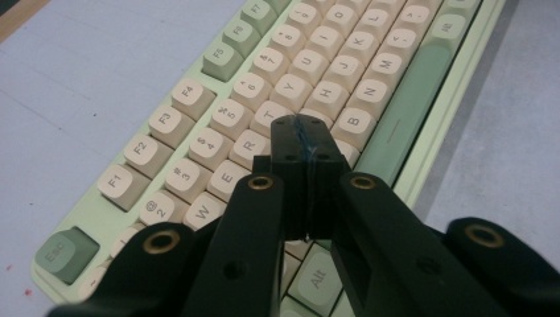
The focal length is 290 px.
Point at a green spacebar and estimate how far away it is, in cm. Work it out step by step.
Location: (383, 155)
Edges: (390, 103), (423, 119)
Apparent size = √((423 - 390)² + (119 - 103)²) = 37 px
True size ≈ 1.7 cm
Distance = focal length · true size / apparent size = 290 · 1.7 / 37 = 13.3 cm
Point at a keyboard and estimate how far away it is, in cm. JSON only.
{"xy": [362, 64], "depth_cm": 15.1}
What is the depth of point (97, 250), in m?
0.132
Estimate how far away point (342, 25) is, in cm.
16.1
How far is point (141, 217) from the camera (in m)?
0.126
